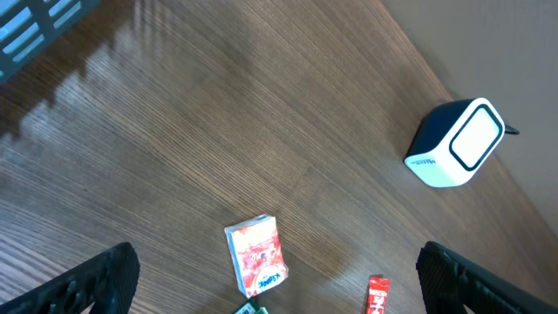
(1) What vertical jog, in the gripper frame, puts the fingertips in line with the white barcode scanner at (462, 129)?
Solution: down: 65 mm
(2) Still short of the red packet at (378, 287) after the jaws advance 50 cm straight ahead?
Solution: no
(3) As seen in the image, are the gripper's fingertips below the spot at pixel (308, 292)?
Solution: no
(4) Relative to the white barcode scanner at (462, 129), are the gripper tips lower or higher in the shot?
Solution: lower
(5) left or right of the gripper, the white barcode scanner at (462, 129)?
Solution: right
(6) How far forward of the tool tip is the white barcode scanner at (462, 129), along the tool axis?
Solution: around 298 mm
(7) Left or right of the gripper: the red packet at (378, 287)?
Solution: right
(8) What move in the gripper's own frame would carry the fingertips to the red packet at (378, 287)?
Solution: right: 143 mm; down: 276 mm; forward: 213 mm
